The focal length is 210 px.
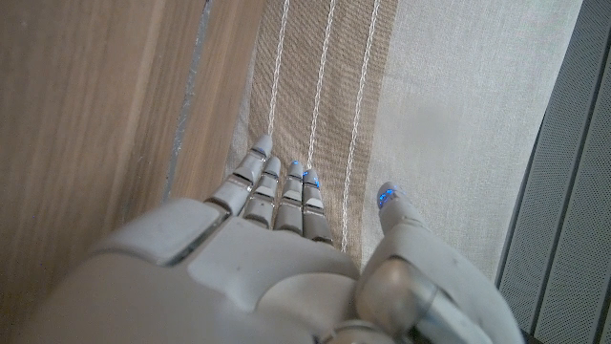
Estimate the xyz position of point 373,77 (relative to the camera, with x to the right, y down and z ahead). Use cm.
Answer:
(16.3, -23.7, 53.9)

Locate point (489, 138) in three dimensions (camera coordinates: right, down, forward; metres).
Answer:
(0.498, -0.106, 0.590)

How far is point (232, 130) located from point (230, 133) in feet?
0.039

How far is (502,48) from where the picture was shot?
1.862 ft

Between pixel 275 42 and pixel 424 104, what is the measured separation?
0.405 m

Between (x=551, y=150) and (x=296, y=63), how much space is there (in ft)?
3.743

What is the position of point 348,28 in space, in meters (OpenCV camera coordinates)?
(0.097, -0.341, 0.520)

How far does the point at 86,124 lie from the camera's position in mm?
136

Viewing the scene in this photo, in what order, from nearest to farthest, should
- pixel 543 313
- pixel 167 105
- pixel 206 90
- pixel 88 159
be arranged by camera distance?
pixel 88 159
pixel 167 105
pixel 206 90
pixel 543 313

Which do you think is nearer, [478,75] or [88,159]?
[88,159]

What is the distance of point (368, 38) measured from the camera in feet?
1.730

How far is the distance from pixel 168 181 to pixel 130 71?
125 mm

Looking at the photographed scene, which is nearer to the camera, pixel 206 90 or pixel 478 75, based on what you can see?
pixel 206 90

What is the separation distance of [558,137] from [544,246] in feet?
1.603

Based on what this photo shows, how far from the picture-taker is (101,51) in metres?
0.134

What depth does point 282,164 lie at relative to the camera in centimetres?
53.8

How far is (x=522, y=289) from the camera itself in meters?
1.077

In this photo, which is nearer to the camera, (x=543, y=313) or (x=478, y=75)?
(x=478, y=75)

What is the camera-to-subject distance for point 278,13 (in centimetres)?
50.5

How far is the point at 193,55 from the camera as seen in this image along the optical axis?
242 mm

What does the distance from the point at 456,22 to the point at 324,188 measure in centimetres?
52.0

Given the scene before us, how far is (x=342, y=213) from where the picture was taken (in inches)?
22.39

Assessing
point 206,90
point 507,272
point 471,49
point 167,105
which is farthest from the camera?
point 507,272
